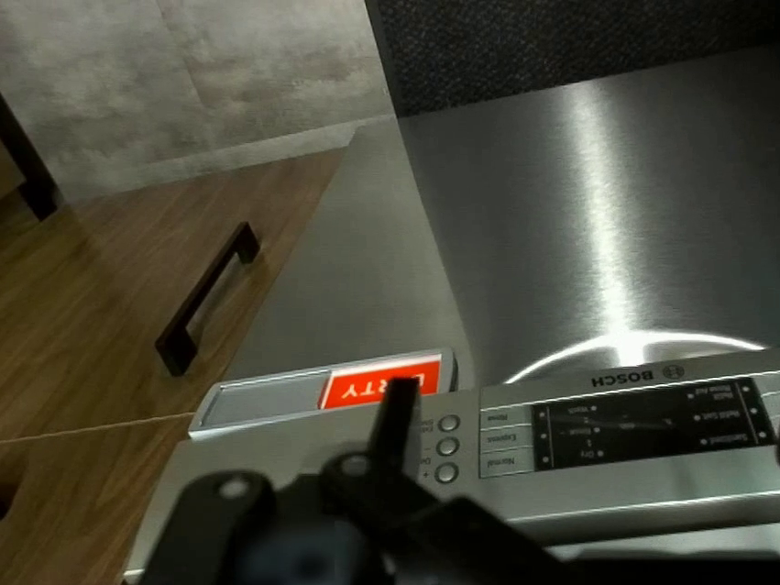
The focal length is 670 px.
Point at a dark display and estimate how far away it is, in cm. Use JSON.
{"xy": [656, 424], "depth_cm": 35.5}
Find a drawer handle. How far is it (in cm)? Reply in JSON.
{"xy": [202, 292], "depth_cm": 60.4}
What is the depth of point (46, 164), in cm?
109.5
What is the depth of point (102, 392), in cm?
55.8
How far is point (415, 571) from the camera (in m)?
0.09
